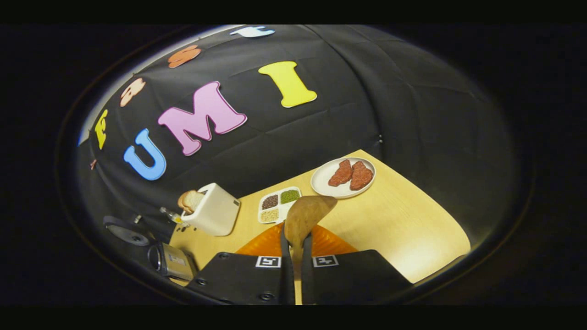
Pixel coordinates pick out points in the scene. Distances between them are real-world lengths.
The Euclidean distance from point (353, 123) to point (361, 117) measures 0.062 meters.
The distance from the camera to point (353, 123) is 0.537 meters.
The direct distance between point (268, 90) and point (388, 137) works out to 0.619 meters.
